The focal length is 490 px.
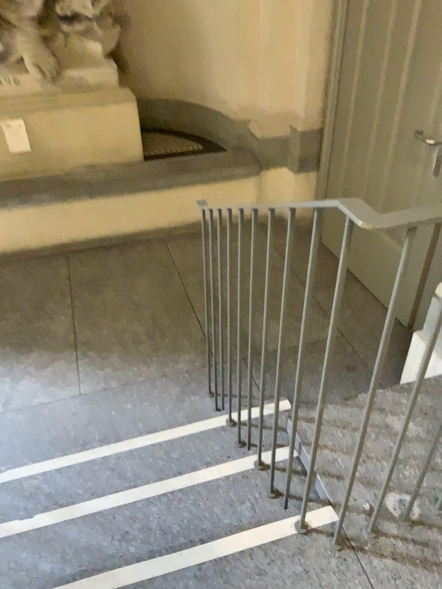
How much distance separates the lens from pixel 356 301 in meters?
2.96

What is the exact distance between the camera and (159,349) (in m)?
2.69

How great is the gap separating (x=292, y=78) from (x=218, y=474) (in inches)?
104

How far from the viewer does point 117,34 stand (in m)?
3.37

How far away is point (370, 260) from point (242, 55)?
1692 mm

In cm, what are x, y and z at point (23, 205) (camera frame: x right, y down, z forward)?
(-131, -58, 323)

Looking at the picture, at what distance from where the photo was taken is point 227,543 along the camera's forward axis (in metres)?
1.35

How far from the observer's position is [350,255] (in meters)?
3.11

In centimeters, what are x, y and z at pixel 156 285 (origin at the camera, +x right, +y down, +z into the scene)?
(-43, -5, 319)

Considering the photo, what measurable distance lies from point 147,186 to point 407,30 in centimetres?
184

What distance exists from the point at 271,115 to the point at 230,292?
218cm

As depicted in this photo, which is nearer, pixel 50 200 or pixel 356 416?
pixel 356 416

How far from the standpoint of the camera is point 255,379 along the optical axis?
2244 mm

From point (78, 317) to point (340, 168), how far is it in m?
1.88

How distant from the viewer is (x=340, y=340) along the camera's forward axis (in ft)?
8.65

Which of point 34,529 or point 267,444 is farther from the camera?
point 267,444

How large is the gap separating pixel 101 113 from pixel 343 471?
2.79 m

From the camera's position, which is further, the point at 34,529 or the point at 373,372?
the point at 34,529

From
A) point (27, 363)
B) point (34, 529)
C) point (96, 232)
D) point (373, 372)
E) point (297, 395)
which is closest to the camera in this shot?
point (373, 372)

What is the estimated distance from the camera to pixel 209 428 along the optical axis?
82.2 inches

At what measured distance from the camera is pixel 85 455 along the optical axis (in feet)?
6.42

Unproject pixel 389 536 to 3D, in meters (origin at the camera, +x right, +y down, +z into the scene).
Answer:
(0.46, 0.67, 1.36)

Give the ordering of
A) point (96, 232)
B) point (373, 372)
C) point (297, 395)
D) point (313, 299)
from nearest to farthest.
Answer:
1. point (373, 372)
2. point (297, 395)
3. point (313, 299)
4. point (96, 232)
